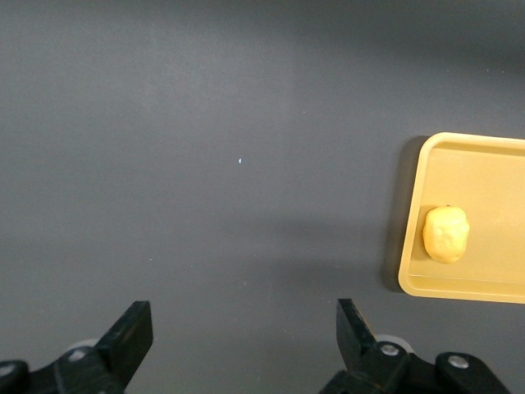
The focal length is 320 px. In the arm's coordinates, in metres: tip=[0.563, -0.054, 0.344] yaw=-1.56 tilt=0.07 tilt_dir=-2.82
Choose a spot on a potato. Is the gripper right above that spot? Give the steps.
Potato: at (445, 235)
Spot straight below the gripper: (254, 206)
Error right in the image ≈ 0.288 m
Error up in the image ≈ -0.040 m
Image right, in the arm's axes = (cos(yaw), sin(yaw)) = (cos(-1.56), sin(-1.56)) = (0.011, -1.000)
Image up, in the arm's axes = (-sin(yaw), cos(yaw)) = (1.000, 0.011)
Move = error right * image right + error up * image up = 0.288 * (0.011, -1.000) + (-0.040) * (1.000, 0.011) = (-0.037, -0.288) m
Target = tip + move = (0.563, -0.054) + (-0.037, -0.288) = (0.526, -0.342) m
Length of the move = sqrt((-0.037)^2 + (-0.288)^2) = 0.290 m
Lined up (within 0.02 m)? 0.290 >= 0.02, so no
